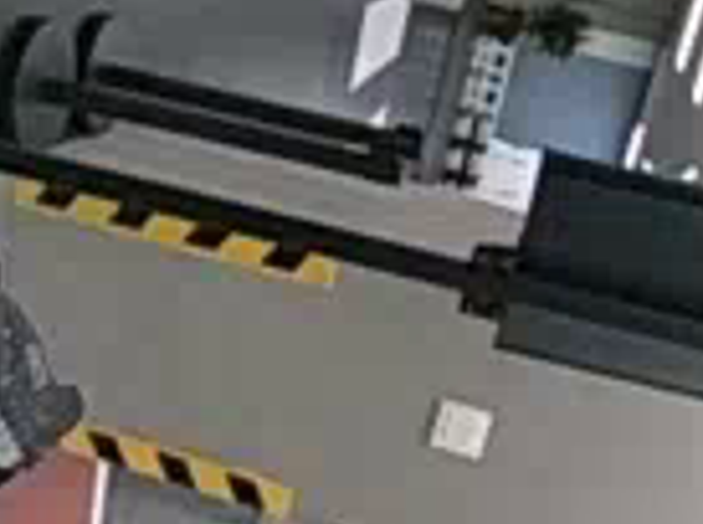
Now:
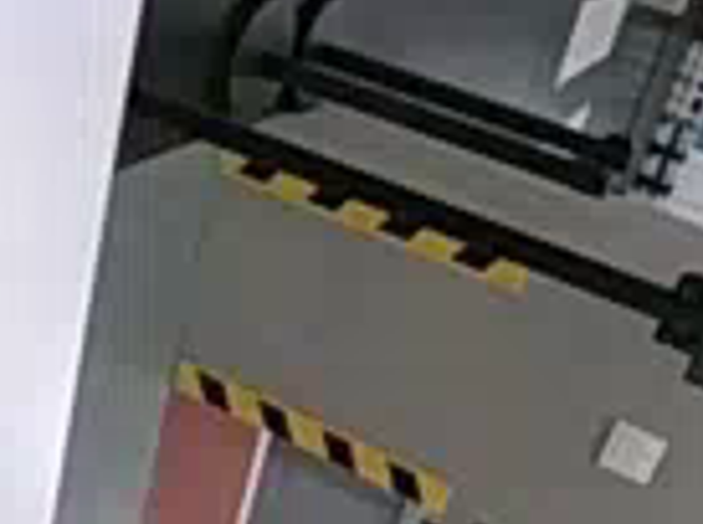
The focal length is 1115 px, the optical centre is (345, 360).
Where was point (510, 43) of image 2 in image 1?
[300, 50]
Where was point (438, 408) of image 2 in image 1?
[268, 412]
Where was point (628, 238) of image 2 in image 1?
[423, 220]
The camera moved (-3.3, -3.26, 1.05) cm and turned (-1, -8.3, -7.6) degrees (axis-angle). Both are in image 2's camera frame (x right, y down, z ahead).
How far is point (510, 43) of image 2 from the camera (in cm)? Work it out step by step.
In image 1: (300, 50)
Lens distortion: small
With the camera's turn undone = (300, 50) rotated by (1, 8.3, 7.6) degrees = (505, 34)
Disparity in y = 34 - 43 = -9 px, too small to triangulate
Estimated depth ≈ 504.3 cm
